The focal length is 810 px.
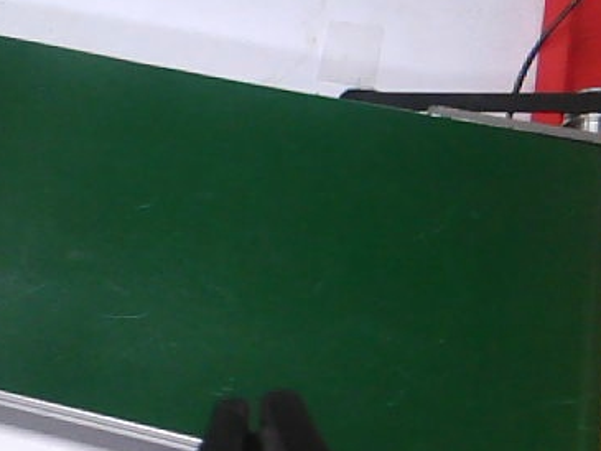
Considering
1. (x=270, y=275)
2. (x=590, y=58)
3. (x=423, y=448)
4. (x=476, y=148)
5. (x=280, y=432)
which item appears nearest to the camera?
(x=280, y=432)

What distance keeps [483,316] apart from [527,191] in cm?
5.5

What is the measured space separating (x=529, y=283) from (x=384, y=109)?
9.0 centimetres

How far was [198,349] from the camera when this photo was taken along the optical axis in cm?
28.8

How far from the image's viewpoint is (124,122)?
330mm

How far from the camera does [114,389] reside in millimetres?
281

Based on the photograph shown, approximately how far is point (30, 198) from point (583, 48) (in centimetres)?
28.9

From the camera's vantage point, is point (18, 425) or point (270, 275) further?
point (18, 425)

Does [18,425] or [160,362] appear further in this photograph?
[18,425]

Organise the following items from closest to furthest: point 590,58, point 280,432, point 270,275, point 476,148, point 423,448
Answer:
1. point 280,432
2. point 423,448
3. point 270,275
4. point 476,148
5. point 590,58

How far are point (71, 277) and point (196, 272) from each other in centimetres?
4.7

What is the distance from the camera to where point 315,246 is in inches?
12.08

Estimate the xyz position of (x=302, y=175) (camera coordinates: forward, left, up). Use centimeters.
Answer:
(32.0, -0.1, 2.0)

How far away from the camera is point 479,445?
275 mm

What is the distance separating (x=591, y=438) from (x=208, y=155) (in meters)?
0.173

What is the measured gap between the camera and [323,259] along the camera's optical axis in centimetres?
30.5

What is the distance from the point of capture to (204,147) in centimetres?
32.6

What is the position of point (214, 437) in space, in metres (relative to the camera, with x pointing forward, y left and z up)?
(0.097, 0.010, -0.026)

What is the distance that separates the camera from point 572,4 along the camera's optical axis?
1.290 feet

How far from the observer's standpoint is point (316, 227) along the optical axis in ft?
1.018

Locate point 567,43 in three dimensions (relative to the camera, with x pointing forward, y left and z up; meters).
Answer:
(0.398, -0.126, 0.086)

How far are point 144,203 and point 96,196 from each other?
0.76 inches

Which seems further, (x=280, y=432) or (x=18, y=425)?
(x=18, y=425)
